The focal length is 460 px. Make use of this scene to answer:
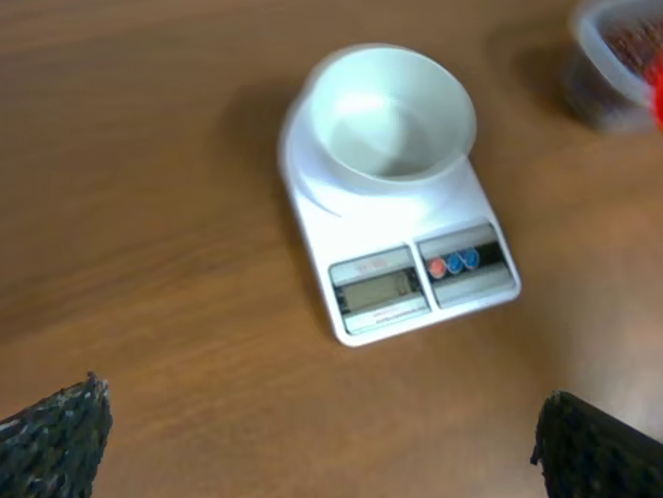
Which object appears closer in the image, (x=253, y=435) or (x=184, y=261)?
(x=253, y=435)

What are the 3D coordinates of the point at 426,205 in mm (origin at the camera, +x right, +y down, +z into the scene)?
(74, -34, 361)

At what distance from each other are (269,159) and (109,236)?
0.480ft

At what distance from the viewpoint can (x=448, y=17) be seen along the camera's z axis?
1.621 feet

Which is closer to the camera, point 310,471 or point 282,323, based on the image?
point 310,471

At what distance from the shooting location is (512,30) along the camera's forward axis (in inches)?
19.51

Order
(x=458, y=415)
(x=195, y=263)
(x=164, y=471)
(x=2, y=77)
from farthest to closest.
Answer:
(x=2, y=77) → (x=195, y=263) → (x=458, y=415) → (x=164, y=471)

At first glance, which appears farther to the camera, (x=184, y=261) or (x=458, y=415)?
(x=184, y=261)

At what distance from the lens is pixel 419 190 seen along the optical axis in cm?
33.3

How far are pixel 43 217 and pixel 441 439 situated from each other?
0.352 meters

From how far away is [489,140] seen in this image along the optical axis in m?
0.433

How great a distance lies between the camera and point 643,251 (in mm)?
402

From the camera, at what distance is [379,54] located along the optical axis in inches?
13.81

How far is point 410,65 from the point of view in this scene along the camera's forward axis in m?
0.356

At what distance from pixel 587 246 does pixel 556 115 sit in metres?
0.142

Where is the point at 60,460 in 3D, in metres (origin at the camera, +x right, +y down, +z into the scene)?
(-0.047, 0.036, 0.078)

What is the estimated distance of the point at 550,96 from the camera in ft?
1.517

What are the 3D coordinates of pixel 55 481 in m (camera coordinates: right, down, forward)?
(-0.048, 0.041, 0.079)

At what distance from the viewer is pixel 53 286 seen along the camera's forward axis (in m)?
0.344

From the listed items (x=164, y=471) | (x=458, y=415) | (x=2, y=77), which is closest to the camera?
(x=164, y=471)

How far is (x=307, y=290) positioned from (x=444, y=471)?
0.534ft

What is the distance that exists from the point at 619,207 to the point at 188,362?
396 millimetres

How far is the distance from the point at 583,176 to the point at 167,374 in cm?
39.9
